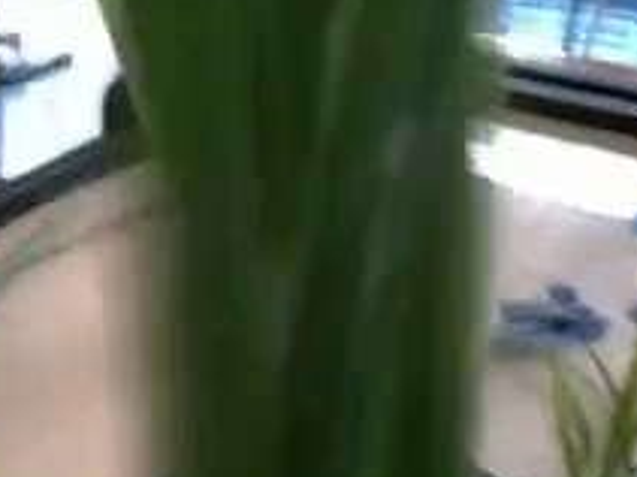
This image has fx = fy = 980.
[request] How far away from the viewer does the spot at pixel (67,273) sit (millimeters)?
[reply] Approximately 514 mm.
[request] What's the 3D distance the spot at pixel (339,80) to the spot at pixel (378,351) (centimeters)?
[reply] Around 1.8 cm, point to point.
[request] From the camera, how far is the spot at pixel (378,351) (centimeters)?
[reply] It's about 6.4 cm away.
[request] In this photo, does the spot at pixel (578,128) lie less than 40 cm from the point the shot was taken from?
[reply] no
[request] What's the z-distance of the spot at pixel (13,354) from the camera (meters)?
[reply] It's roughly 0.445 m from the lens.
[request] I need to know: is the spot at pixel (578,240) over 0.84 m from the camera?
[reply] no
